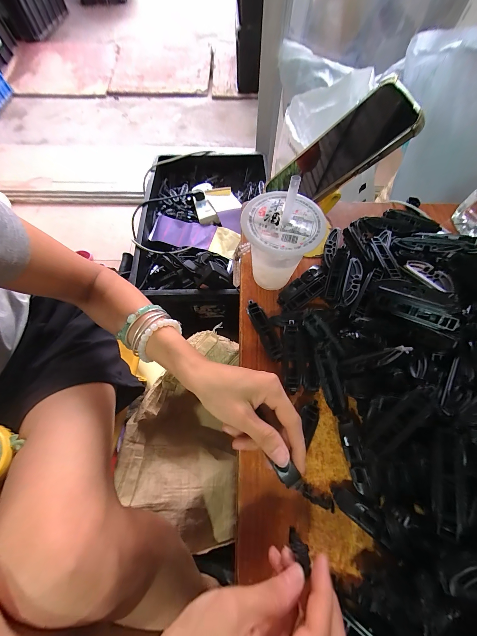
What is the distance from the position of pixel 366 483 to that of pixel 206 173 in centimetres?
102.0

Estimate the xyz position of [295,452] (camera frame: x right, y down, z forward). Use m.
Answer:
(0.049, 0.116, 0.215)

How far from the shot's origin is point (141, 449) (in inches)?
17.71

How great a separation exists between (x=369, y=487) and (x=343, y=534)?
0.052 meters

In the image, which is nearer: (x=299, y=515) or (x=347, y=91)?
(x=299, y=515)

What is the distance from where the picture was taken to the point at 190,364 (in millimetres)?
239

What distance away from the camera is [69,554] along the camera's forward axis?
0.634ft

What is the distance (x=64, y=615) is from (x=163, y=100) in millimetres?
2257

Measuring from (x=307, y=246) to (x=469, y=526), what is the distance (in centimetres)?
25.2

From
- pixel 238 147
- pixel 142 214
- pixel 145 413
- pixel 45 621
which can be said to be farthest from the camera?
pixel 238 147

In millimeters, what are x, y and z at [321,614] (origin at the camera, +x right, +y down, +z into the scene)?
(52, 186, 157)

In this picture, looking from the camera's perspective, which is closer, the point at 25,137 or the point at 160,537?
the point at 160,537

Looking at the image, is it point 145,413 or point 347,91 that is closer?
point 145,413

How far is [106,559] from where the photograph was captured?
21.2 cm

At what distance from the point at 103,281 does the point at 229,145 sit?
5.064 feet

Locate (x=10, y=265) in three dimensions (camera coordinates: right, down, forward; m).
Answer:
(-0.199, -0.046, 0.217)

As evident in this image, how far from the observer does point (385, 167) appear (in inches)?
42.81

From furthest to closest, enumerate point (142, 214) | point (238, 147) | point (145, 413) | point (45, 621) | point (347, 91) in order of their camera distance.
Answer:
point (238, 147), point (142, 214), point (347, 91), point (145, 413), point (45, 621)

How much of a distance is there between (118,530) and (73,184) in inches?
64.47

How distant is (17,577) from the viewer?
0.181 meters

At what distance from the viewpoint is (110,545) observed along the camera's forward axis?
219 mm

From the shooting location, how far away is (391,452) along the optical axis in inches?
8.35

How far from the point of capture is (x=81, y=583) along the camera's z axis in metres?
0.195
